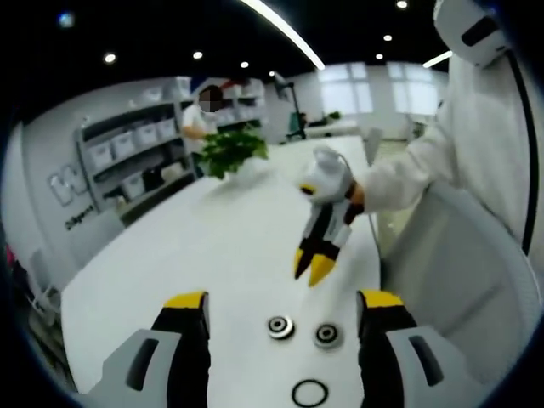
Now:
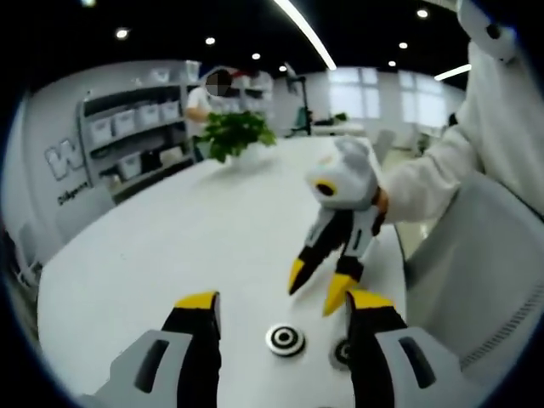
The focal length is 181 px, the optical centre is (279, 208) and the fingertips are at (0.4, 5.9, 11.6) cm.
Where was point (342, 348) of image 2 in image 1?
[320, 330]
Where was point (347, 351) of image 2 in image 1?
[325, 331]
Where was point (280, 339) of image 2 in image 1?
[275, 326]
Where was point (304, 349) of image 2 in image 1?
[295, 332]
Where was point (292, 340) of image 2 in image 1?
[284, 326]
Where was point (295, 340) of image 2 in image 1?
[286, 326]
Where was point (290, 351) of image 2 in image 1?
[283, 334]
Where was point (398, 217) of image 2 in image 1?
[374, 207]
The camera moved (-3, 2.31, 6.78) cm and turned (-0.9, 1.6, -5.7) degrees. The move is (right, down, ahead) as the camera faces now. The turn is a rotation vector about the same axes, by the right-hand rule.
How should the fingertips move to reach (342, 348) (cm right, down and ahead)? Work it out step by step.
In image 1: (320, 330)
Lens distortion: too large to triangulate
Estimated depth: about 13.9 cm
Right of the camera: about 6.6 cm
Down from the camera: about 14.7 cm
Offset = (right, down, depth) - fingertips = (6.6, 14.7, 13.9) - (0.4, 5.9, 11.6) = (6.2, 8.8, 2.3) cm
Between the fingers? no
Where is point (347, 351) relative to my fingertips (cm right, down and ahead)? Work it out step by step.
In image 1: (325, 331)
Lens distortion: too large to triangulate
Estimated depth: about 13.4 cm
Right of the camera: about 7.1 cm
Down from the camera: about 14.8 cm
Offset = (right, down, depth) - fingertips = (7.1, 14.8, 13.4) - (0.4, 5.9, 11.6) = (6.7, 8.9, 1.8) cm
Between the fingers? no
